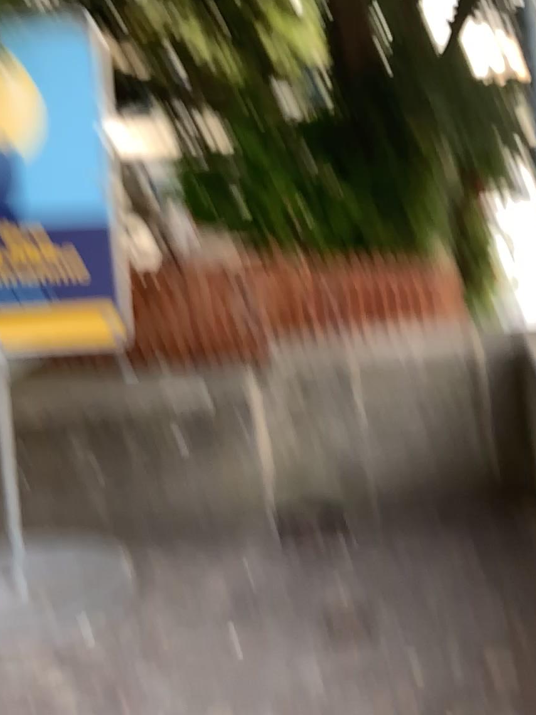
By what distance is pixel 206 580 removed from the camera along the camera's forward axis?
4.13 metres

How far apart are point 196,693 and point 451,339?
197 centimetres

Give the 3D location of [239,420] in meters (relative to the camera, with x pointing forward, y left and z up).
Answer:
(4.65, 0.13, -0.28)

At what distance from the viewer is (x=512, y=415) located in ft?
14.5

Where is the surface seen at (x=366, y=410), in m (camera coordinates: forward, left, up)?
(4.57, -0.45, -0.24)

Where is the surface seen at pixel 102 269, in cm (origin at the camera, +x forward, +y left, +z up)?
(410, 66, 35)

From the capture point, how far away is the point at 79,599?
4081mm

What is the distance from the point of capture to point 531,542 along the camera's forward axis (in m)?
4.00

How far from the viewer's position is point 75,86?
3.91 meters

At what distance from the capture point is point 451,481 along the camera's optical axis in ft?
15.0

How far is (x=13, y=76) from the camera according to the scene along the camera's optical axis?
13.0ft

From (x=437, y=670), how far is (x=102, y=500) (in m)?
2.12

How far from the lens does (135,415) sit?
15.4ft

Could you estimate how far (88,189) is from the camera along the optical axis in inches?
158
